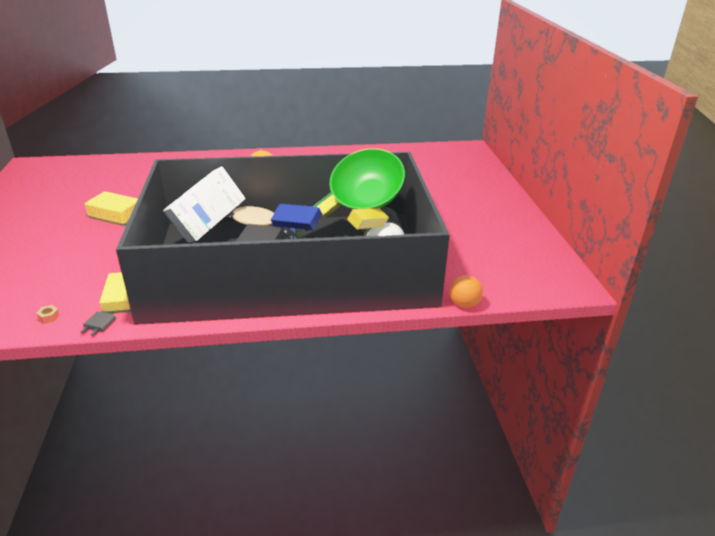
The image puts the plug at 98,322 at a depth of one hundred twelve centimetres.
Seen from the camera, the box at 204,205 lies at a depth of one hundred thirty-one centimetres.
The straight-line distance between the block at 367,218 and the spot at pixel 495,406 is one hundred five centimetres.
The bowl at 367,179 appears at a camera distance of one hundred thirty-seven centimetres.
